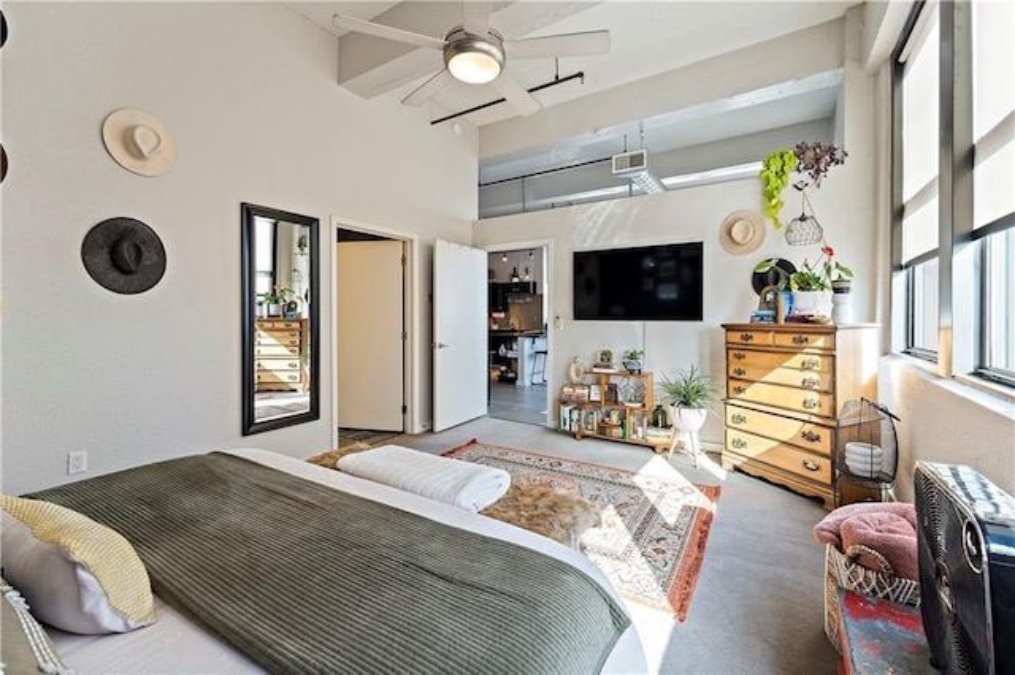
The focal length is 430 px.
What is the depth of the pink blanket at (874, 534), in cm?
156.5
